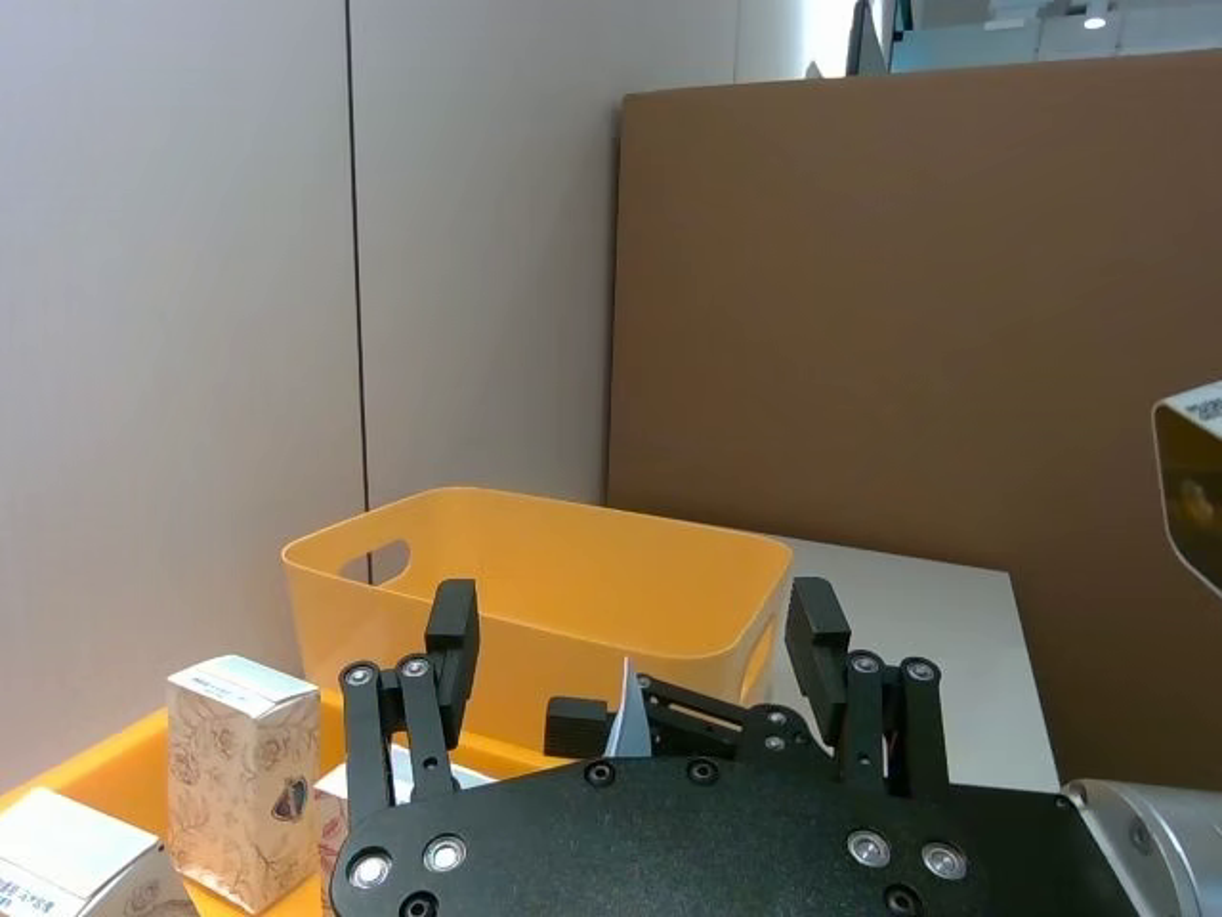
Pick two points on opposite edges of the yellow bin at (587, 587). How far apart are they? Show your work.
Physical span ≈ 29.8 cm
Opposite edges: (288, 582), (768, 662)
Span in the image = sqrt((768 - 288)^2 + (662 - 582)^2) = 487 px
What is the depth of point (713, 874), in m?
0.12
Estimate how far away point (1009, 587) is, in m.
0.79
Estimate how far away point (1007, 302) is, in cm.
75.5
